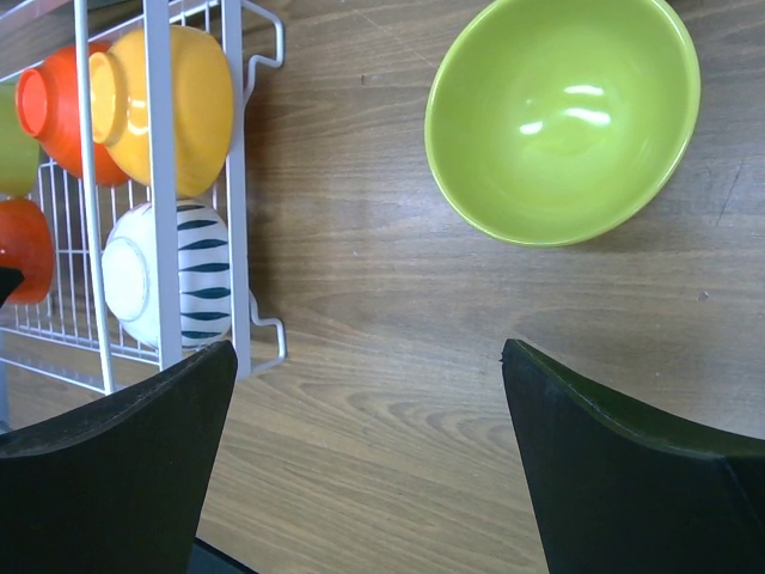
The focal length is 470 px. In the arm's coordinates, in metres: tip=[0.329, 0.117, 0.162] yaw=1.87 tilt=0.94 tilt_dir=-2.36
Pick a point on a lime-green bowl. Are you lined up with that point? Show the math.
Lime-green bowl: at (562, 116)
Going straight down, the gripper lands at: (510, 307)
Offset right in the image ≈ 0.032 m
Offset up in the image ≈ 0.098 m
Image right, in the arm's axes = (cos(yaw), sin(yaw)) = (cos(1.87), sin(1.87)) = (-0.295, 0.956)
Image up, in the arm's axes = (-sin(yaw), cos(yaw)) = (-0.956, -0.295)
Move = offset right * image right + offset up * image up = 0.032 * (-0.295, 0.956) + 0.098 * (-0.956, -0.295) = (-0.103, 0.002) m
Target = tip + move = (0.329, 0.117) + (-0.103, 0.002) = (0.226, 0.119) m
Distance to move = sqrt((-0.103)^2 + 0.002^2) = 0.103 m
Lined up (within 0.02 m)? 0.103 >= 0.02, so no
